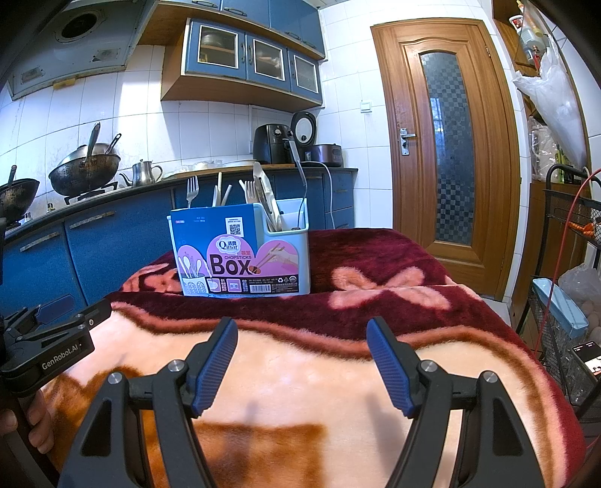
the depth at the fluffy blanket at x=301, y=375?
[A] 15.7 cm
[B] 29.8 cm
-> [A] 15.7 cm
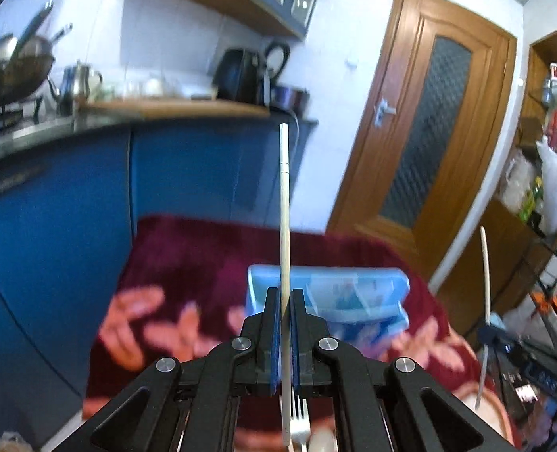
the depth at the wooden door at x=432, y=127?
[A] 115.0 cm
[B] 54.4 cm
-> [A] 115.0 cm
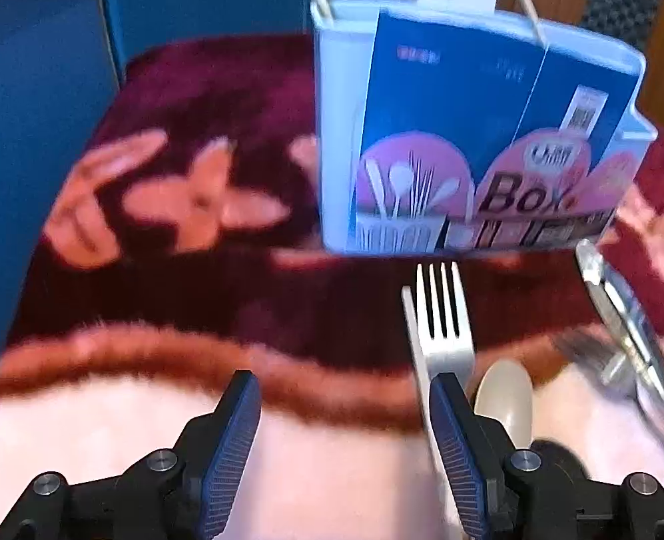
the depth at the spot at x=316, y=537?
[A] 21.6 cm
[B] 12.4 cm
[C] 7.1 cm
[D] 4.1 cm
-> [B] 12.4 cm
